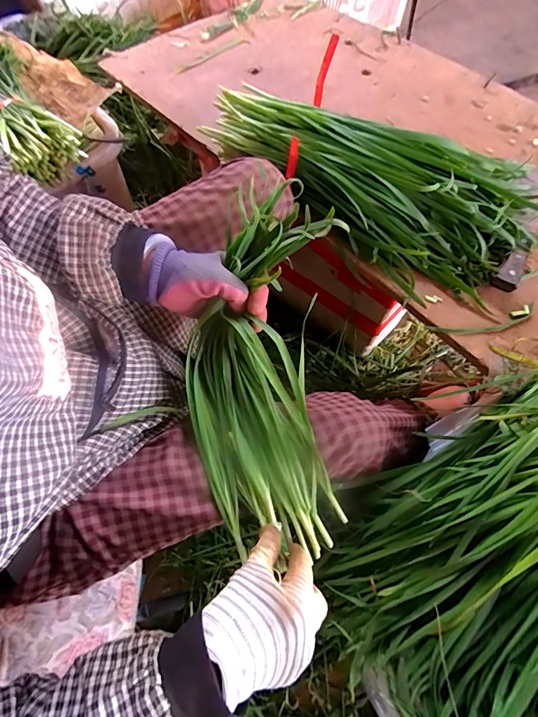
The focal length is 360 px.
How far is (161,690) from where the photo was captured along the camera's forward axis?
9.21 inches

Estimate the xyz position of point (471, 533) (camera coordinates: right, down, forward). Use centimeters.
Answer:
(20.8, 18.0, 36.6)

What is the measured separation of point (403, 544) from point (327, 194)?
1.440 ft

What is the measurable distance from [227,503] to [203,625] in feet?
0.374

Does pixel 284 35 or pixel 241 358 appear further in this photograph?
pixel 284 35

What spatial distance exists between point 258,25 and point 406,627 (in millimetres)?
1123

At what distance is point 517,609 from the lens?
14.04 inches

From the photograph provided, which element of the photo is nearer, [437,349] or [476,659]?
[476,659]

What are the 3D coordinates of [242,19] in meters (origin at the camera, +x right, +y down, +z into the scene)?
(-0.061, -0.769, 0.807)

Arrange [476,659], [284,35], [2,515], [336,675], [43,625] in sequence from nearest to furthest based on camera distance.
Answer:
1. [2,515]
2. [476,659]
3. [43,625]
4. [336,675]
5. [284,35]

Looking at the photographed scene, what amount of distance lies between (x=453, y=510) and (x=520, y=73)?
174.6 cm

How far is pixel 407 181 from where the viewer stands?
1.477 ft

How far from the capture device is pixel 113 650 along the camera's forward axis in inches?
10.20

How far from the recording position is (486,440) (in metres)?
0.399

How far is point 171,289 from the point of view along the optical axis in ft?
1.207

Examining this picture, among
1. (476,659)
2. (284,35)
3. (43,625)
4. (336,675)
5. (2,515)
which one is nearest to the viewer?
(2,515)

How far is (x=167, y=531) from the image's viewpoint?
37.3 cm

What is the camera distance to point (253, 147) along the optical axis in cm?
48.4

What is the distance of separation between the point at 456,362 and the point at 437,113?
506 millimetres

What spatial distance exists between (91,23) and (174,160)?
0.443 metres

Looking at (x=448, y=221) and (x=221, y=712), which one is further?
(x=448, y=221)

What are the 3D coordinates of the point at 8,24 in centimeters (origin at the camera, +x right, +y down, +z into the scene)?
(-68.3, -87.6, 93.1)

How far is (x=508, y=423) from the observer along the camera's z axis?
1.265 ft
